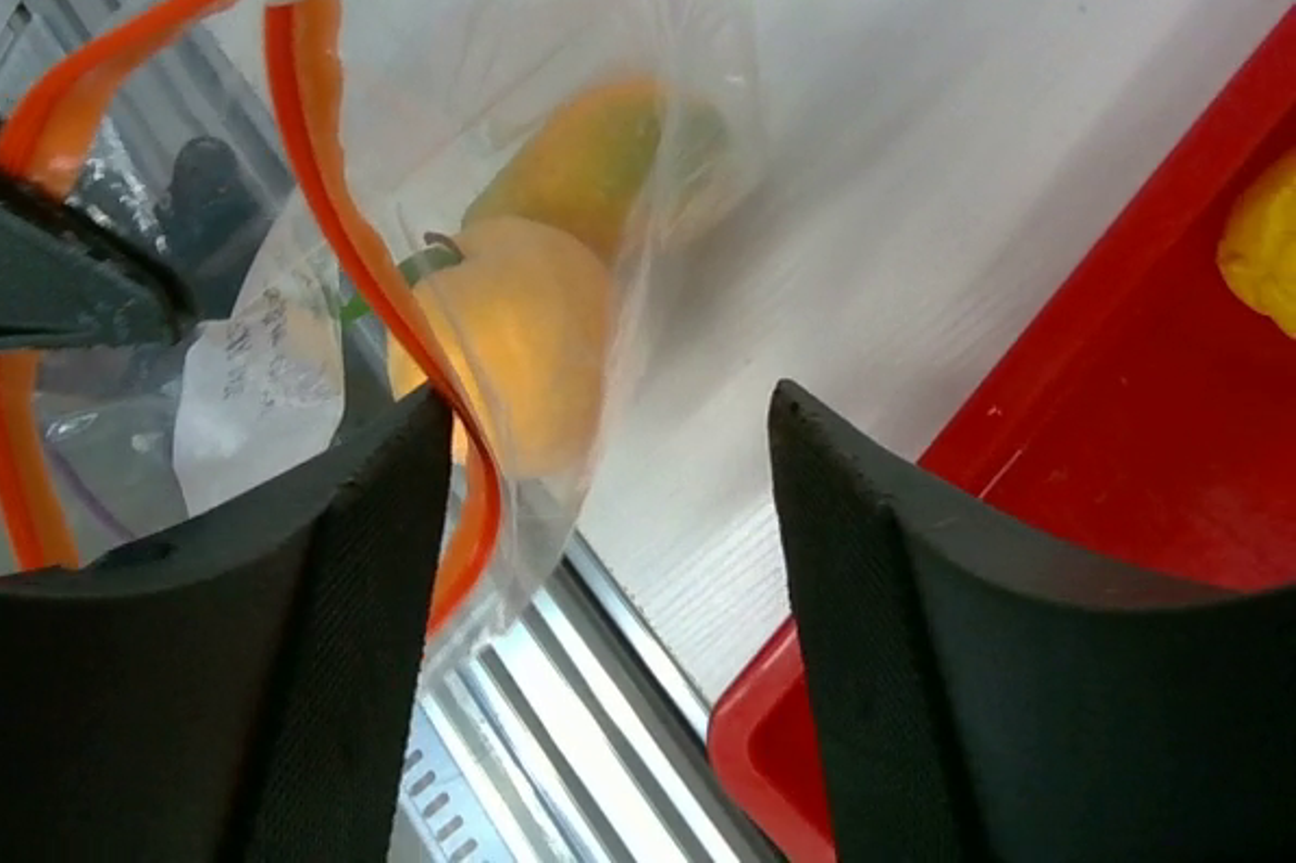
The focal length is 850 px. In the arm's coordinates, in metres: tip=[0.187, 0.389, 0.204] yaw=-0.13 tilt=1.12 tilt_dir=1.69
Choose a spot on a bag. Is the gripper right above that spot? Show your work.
Bag: at (509, 103)
Going straight down, the gripper lands at: (830, 468)
Gap right in the picture: about -0.133 m
Gap up in the picture: about 0.165 m
Picture right, in the arm's axes = (cos(yaw), sin(yaw)) = (cos(-0.13), sin(-0.13)) = (0.992, -0.130)
Picture up, in the arm's axes = (-sin(yaw), cos(yaw)) = (0.130, 0.992)
Move = gap right * picture right + gap up * picture up = -0.133 * (0.992, -0.130) + 0.165 * (0.130, 0.992) = (-0.110, 0.181) m
New position = tip + move = (0.187, 0.389) + (-0.110, 0.181) = (0.077, 0.570) m
Length of the move = sqrt((-0.110)^2 + 0.181^2) = 0.212 m
Lined up (within 0.02 m)? 0.212 >= 0.02, so no
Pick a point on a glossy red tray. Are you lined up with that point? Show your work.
Glossy red tray: at (1129, 429)
Going straight down, the gripper lands at: (830, 468)
Gap right in the picture: about 0.094 m
Gap up in the picture: about 0.010 m
Picture right, in the arm's axes = (cos(yaw), sin(yaw)) = (cos(-0.13), sin(-0.13)) = (0.992, -0.130)
Picture up, in the arm's axes = (-sin(yaw), cos(yaw)) = (0.130, 0.992)
Move = gap right * picture right + gap up * picture up = 0.094 * (0.992, -0.130) + 0.010 * (0.130, 0.992) = (0.095, -0.002) m
New position = tip + move = (0.187, 0.389) + (0.095, -0.002) = (0.282, 0.387) m
Length of the move = sqrt(0.095^2 + (-0.002)^2) = 0.095 m
Lined up (within 0.02 m)? 0.095 >= 0.02, so no
